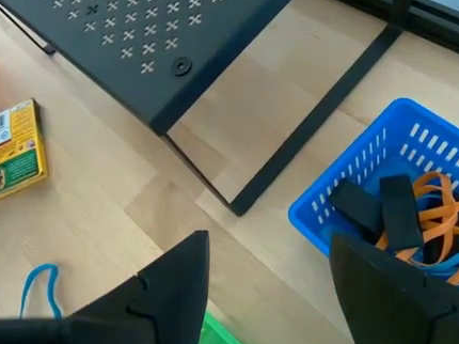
Looking across the image horizontally, which side of the gripper fingers is the blue basket at (x=412, y=144) on?
right

do the fingertips undershoot the blue basket at (x=412, y=144) when the gripper goes 80mm forward? Yes or no?
yes

